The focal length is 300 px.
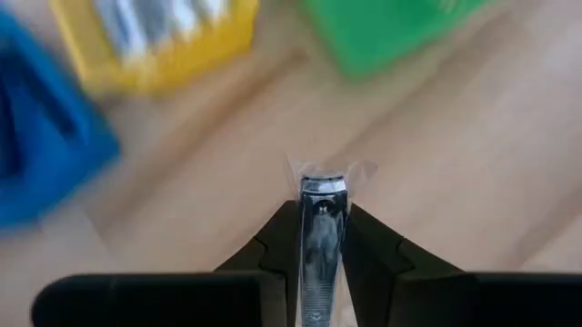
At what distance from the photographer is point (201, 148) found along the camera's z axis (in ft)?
0.707

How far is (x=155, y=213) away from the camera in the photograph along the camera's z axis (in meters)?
0.209

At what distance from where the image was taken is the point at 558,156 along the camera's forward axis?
209 millimetres

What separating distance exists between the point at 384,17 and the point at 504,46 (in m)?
0.094

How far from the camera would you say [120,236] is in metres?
0.207

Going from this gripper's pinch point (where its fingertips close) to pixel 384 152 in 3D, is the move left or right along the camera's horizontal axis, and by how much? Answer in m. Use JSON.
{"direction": "right", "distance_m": 0.055}

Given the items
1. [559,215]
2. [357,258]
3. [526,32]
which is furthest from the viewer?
[526,32]

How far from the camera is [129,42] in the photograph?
202 millimetres

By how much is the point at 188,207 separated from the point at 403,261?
17.6 cm

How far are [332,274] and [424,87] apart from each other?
6.93 inches

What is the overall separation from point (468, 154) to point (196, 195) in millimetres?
198

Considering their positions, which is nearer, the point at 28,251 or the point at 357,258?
the point at 357,258

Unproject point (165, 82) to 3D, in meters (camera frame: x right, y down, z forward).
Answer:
(-0.093, -0.061, 0.213)

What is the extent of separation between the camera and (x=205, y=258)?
0.668 feet

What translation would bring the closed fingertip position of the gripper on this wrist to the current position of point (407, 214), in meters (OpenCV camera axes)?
(0.070, 0.015, 0.096)

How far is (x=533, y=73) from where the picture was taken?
219mm

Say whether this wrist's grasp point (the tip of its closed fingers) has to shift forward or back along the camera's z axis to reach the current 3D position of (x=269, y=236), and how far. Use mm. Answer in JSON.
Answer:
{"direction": "back", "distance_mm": 33}

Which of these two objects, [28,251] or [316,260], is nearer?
[316,260]

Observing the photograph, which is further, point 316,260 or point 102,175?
point 102,175

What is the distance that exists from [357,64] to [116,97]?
0.184 meters

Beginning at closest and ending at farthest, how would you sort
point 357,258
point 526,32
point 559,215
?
point 357,258
point 559,215
point 526,32

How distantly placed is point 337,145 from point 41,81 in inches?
7.56

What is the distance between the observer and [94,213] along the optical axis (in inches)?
8.24

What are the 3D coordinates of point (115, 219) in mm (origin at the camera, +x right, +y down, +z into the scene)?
(-127, 38, 209)

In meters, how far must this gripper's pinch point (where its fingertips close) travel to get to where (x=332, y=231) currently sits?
0.016

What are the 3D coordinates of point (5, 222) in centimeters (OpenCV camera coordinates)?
(-19.0, 3.7, 19.3)

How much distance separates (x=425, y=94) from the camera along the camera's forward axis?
218 mm
